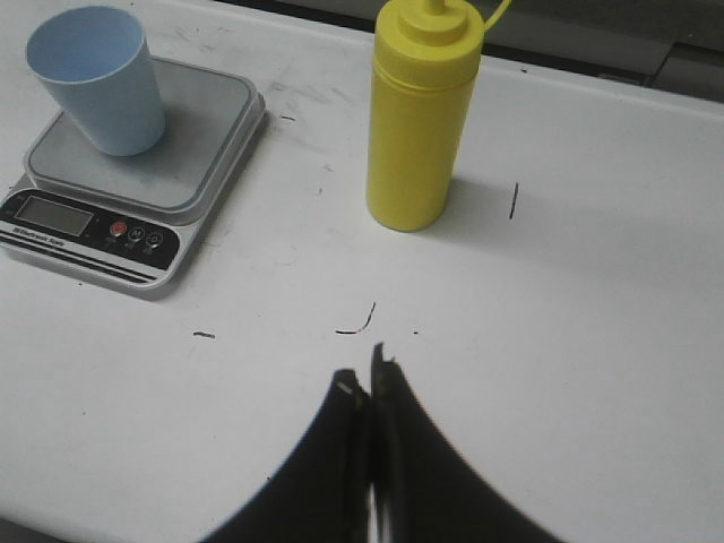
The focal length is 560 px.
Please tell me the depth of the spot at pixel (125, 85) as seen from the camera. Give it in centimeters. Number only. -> 36.2
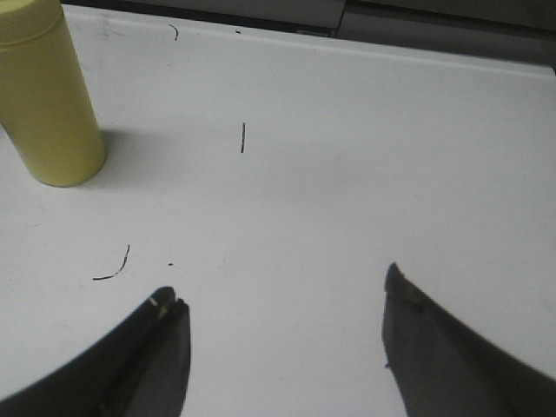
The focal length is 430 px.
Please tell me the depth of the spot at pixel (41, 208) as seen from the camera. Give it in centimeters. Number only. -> 35.1
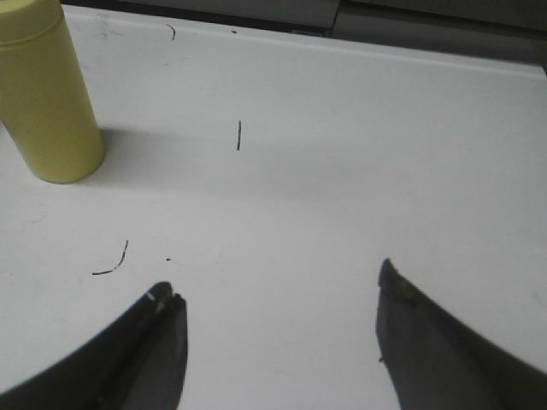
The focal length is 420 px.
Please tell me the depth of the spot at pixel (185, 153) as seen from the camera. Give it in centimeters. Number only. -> 40.0
